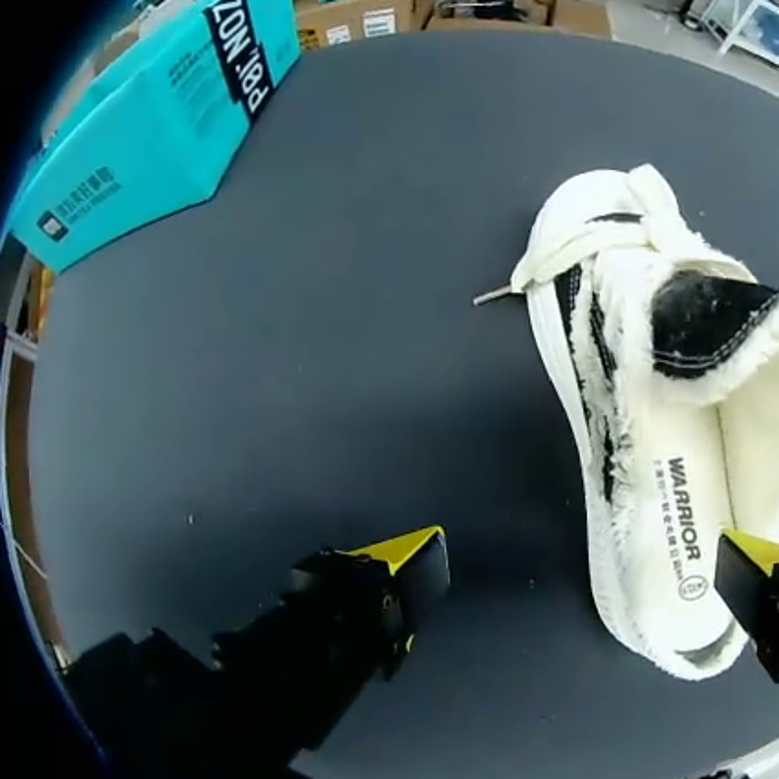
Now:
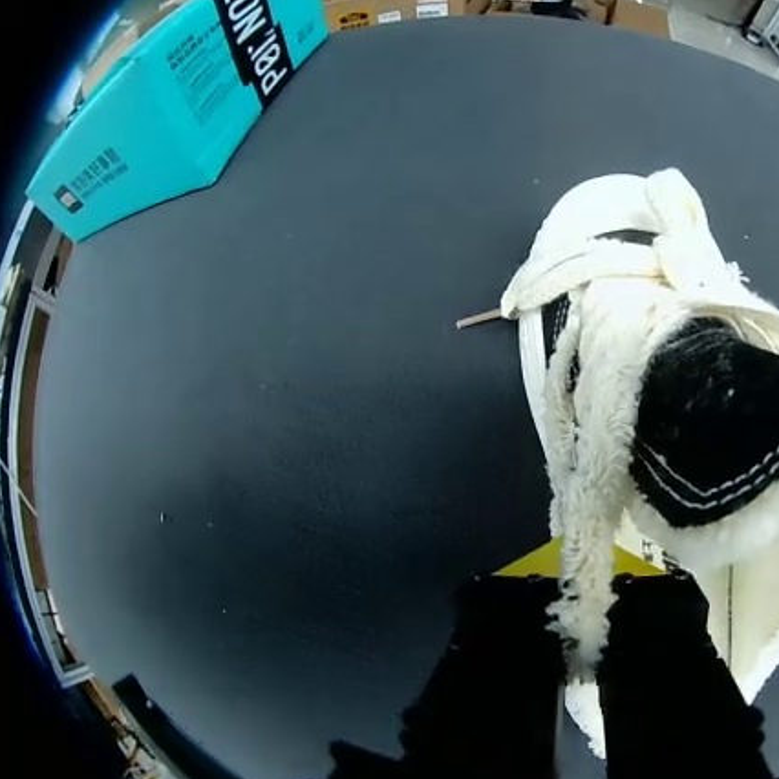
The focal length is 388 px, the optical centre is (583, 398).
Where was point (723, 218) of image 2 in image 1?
[685, 199]
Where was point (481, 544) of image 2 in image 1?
[514, 490]
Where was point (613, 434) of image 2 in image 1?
[640, 348]
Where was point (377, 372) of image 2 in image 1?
[402, 350]
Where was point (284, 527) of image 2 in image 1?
[321, 507]
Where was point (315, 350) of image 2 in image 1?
[339, 337]
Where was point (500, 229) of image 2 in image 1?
[496, 221]
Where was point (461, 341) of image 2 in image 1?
[476, 316]
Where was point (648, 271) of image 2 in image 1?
[640, 241]
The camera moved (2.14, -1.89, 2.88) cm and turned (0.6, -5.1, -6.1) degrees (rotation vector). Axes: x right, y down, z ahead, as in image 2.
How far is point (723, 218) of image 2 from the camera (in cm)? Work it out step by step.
In image 1: (685, 199)
Lens distortion: too large to triangulate
Estimated depth ≈ 21.0 cm
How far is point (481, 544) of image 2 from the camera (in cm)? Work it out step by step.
In image 1: (514, 490)
Lens distortion: too large to triangulate
Estimated depth ≈ 15.1 cm
